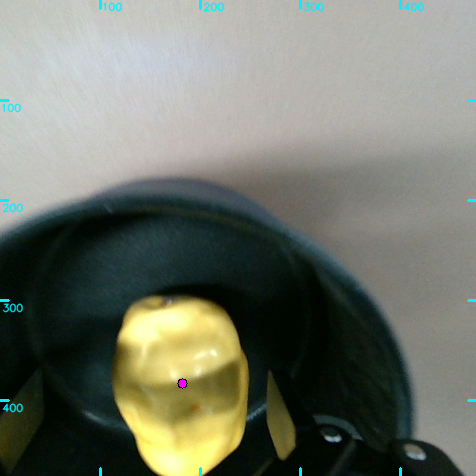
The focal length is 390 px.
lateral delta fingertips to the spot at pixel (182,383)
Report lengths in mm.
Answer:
right by 10 mm
